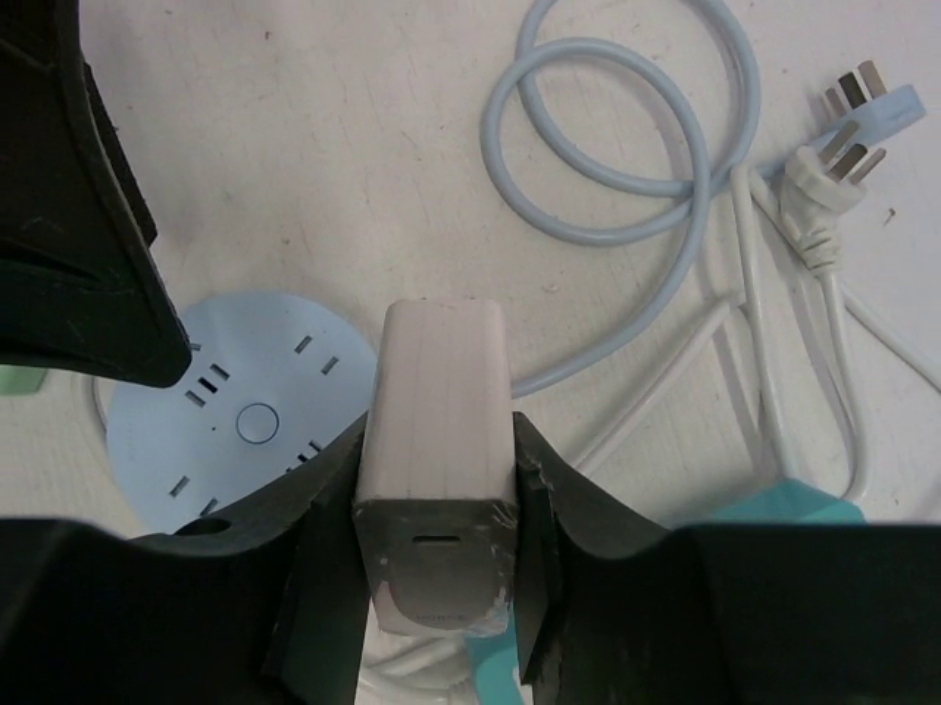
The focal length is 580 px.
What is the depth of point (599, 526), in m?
0.08
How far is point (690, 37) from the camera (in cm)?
27.8
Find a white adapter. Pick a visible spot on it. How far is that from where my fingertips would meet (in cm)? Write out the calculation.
Where the fingertips would meet: pixel (446, 425), depth: about 14.9 cm
White adapter: pixel (435, 492), depth: about 9.8 cm
Forward = object depth - fingertip depth = 9.8 - 14.9 = -5.1 cm
Right of the fingertips: about 0.0 cm
Down from the fingertips: about 0.6 cm
Straight-line distance = sqrt(forward^2 + right^2 + down^2) = sqrt((-5.1)^2 + 0.0^2 + 0.6^2) = 5.1 cm
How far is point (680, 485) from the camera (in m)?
0.26
